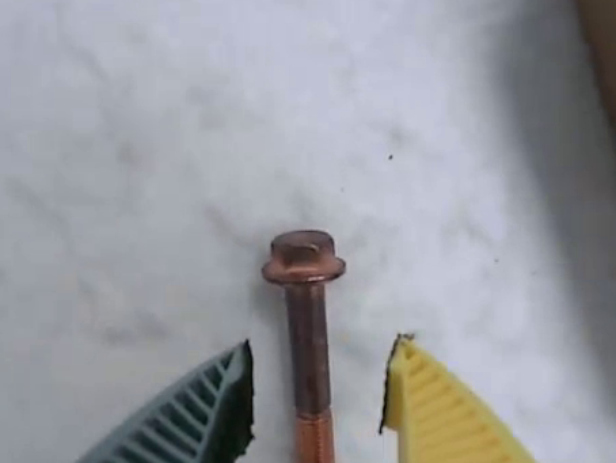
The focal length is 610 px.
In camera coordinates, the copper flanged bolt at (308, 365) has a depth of 0.151 metres.
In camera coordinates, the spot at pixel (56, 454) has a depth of 0.163 metres.
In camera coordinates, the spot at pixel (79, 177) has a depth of 0.153 metres.
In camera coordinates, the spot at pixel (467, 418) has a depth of 0.104 metres.
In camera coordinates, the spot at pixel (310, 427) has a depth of 0.155 metres.
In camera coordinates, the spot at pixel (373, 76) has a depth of 0.151 metres.
